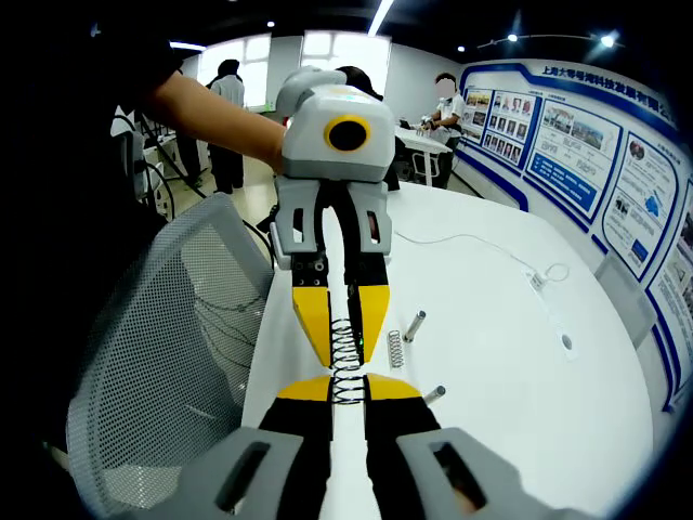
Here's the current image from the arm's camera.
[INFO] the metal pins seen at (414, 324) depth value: 11.0 in
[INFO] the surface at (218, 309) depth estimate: 10.6 in
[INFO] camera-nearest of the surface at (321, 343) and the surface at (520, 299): The surface at (321, 343)
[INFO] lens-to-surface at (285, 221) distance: 5.6 in
